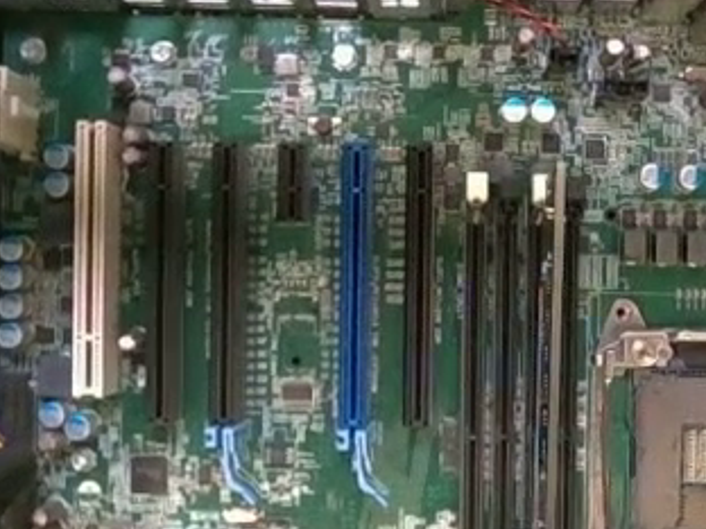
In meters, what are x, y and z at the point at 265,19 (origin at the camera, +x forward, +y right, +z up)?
(0.299, -0.028, 0.080)

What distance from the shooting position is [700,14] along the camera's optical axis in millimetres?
270

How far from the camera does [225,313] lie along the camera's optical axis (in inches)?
11.33

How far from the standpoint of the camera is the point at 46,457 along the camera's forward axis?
0.989 ft

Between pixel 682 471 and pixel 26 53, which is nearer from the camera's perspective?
pixel 682 471

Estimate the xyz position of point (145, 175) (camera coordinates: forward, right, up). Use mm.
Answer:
(297, -65, 28)

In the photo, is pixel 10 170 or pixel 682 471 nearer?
pixel 682 471

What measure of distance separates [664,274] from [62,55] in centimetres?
20.9

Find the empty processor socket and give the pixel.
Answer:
[702, 462]

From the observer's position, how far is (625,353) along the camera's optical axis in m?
0.28

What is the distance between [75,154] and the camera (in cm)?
28.7

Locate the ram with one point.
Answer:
(560, 419)

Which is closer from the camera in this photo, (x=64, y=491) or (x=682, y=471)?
(x=682, y=471)

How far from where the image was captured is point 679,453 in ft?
0.92

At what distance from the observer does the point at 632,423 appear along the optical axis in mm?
282

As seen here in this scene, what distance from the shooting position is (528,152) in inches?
11.36

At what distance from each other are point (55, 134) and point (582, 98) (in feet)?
0.56

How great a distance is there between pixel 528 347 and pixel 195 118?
0.431ft

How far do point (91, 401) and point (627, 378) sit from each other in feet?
0.57
